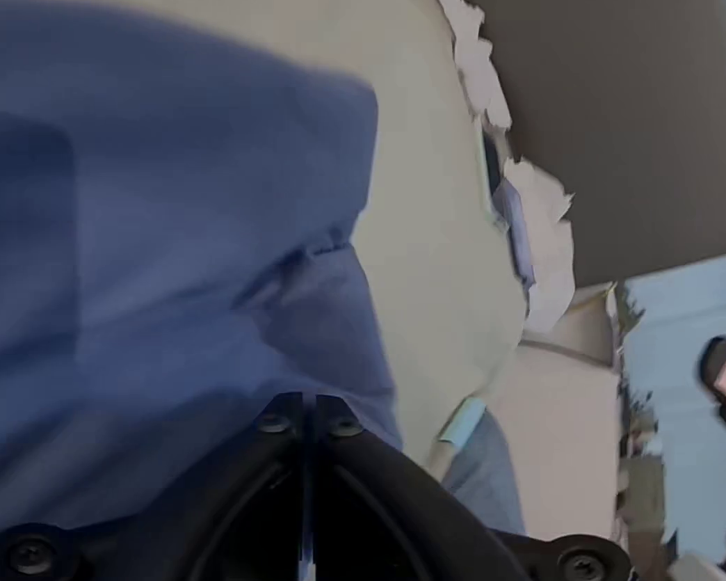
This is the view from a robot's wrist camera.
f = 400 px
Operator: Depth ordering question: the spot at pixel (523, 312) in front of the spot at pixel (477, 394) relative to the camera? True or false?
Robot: false
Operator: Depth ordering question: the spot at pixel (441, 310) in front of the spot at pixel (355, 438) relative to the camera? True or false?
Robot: false
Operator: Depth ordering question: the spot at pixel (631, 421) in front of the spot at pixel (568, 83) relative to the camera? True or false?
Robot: false
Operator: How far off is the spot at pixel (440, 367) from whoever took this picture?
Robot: The z-distance from the camera to the spot at pixel (440, 367) is 27.7 cm.
